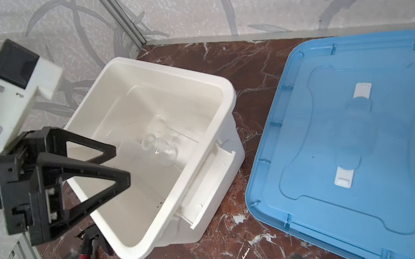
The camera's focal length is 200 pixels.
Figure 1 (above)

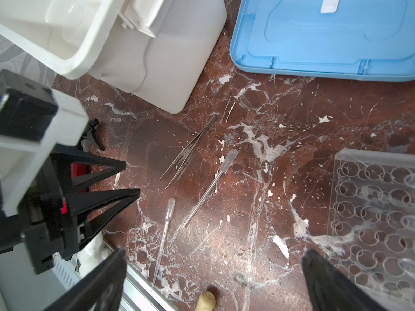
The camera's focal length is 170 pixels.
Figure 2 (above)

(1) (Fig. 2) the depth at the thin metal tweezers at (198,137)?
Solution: about 29.2 centimetres
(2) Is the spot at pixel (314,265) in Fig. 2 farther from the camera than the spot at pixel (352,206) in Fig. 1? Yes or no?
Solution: no
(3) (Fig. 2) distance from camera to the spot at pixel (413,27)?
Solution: about 18.9 centimetres
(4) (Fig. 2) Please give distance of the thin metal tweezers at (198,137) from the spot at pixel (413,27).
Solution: about 28.3 centimetres
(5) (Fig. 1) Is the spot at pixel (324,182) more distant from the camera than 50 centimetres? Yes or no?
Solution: no
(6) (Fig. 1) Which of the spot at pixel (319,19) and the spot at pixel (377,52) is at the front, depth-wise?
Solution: the spot at pixel (377,52)
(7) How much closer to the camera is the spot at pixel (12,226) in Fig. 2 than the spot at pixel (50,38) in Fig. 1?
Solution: 41.6 centimetres
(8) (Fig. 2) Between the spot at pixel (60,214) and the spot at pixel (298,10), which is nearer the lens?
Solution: the spot at pixel (60,214)
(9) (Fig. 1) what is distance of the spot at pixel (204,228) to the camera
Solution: about 34.4 centimetres
